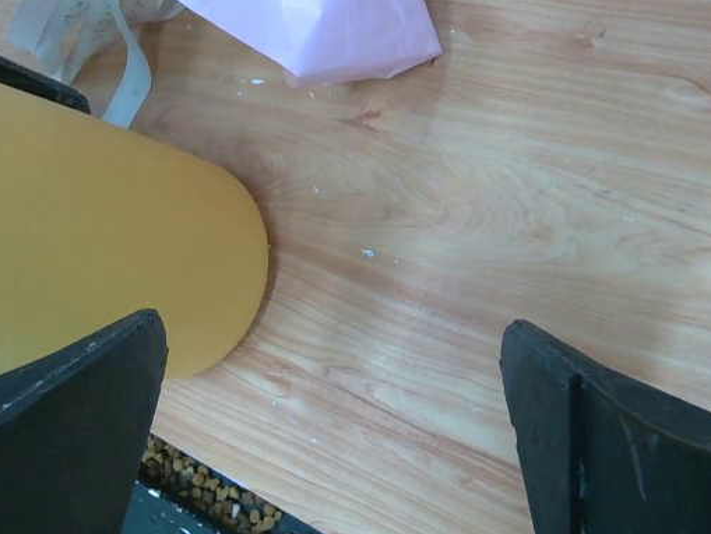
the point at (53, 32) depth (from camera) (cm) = 39
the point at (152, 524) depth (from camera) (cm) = 34
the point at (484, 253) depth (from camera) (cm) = 28
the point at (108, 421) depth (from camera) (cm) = 12
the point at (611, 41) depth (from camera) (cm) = 27
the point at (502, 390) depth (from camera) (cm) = 27
